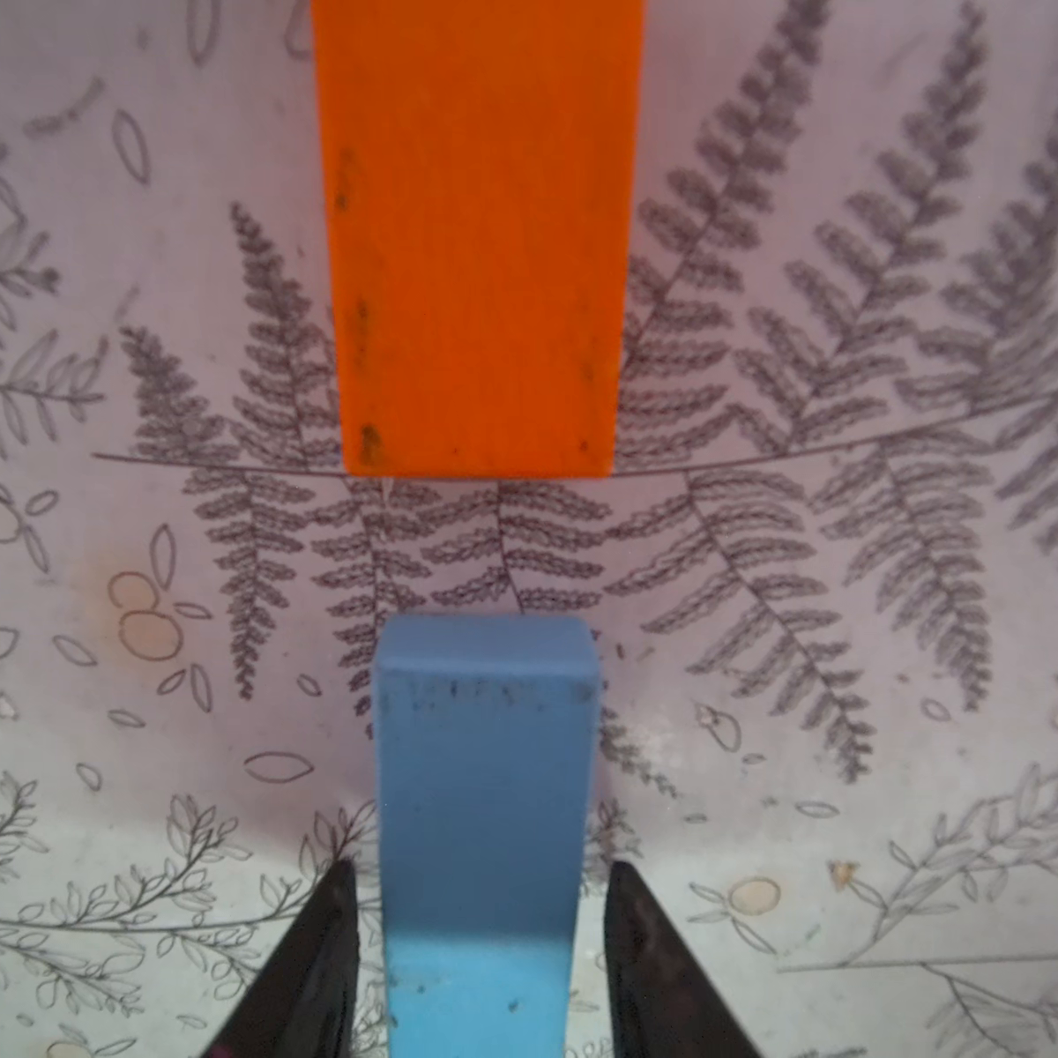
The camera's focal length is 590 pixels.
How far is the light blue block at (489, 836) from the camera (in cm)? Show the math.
Actual size ≈ 2.7 cm
Endpoints: (379, 836), (584, 836)
Size in the image = 584 - 379 = 205 px
Depth = focal length · actual size / size in the image = 590 · 2.7 / 205 = 7.8 cm
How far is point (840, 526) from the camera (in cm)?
7.8
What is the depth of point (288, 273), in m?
0.068
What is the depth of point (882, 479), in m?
0.076
